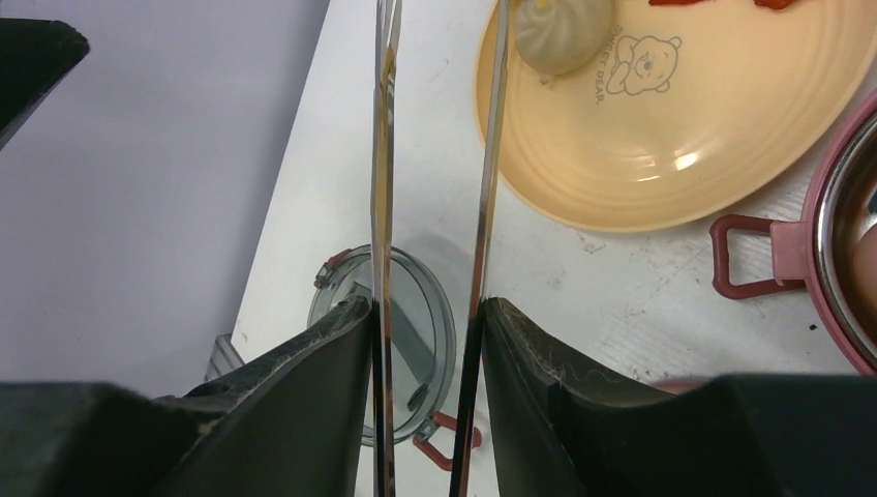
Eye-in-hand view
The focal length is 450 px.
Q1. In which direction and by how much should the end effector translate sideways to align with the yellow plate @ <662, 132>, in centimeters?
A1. Right by 12.7 cm.

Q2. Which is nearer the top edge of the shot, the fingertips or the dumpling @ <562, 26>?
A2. The dumpling @ <562, 26>.

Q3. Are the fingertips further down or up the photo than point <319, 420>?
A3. Up.

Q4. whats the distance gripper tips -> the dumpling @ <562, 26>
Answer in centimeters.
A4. 18.9 cm.

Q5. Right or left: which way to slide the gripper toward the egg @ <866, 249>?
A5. Right.

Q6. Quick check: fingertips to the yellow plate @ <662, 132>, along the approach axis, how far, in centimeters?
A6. 12.2 cm.

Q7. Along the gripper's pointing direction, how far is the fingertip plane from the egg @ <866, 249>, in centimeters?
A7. 2.3 cm.

